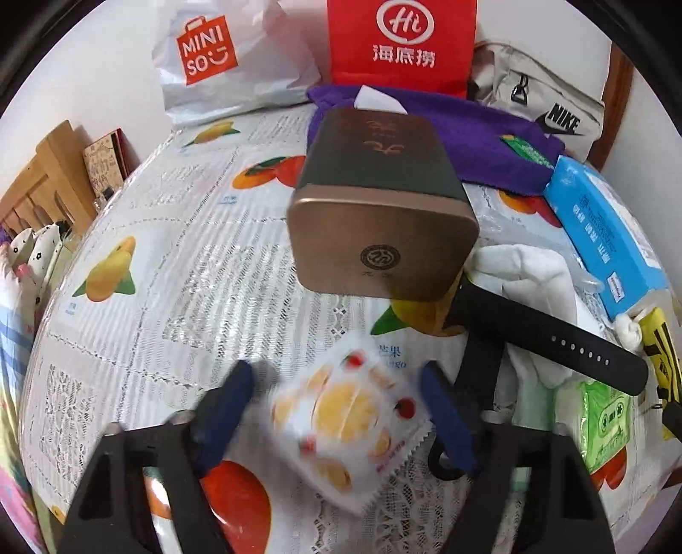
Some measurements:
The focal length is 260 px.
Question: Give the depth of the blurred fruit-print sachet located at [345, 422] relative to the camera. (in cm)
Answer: 10.5 cm

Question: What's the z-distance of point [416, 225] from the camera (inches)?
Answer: 3.8 in

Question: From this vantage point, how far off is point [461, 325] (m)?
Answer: 0.126 m

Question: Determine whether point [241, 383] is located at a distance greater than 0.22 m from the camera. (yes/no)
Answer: no

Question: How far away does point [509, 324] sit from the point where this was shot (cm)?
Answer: 10.8 cm

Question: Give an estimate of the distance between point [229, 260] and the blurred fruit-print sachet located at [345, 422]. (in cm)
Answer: 11.7 cm

